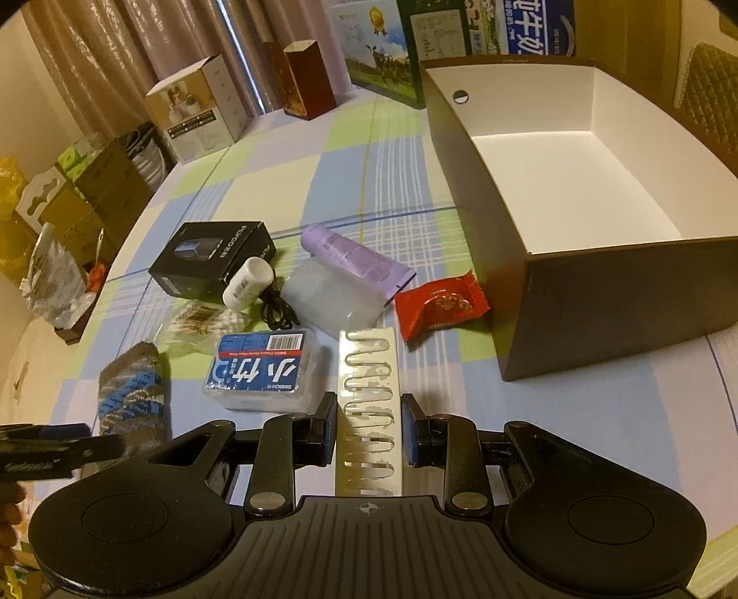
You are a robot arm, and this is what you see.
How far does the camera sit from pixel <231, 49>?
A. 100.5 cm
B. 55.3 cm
A. 100.5 cm

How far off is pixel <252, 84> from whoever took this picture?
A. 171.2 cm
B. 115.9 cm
B. 115.9 cm

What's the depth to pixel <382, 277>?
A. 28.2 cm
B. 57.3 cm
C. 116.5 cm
A. 28.2 cm

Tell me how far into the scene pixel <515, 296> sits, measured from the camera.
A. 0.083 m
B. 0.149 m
B. 0.149 m

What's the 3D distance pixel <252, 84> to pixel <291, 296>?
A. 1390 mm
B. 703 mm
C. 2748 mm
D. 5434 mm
A. 1390 mm

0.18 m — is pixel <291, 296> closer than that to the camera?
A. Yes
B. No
B. No

